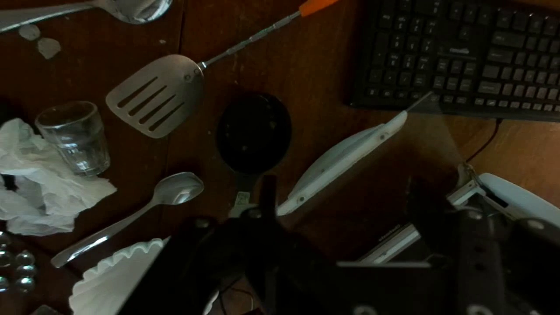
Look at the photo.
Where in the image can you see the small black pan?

column 253, row 133

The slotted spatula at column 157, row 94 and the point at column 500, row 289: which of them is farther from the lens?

the slotted spatula at column 157, row 94

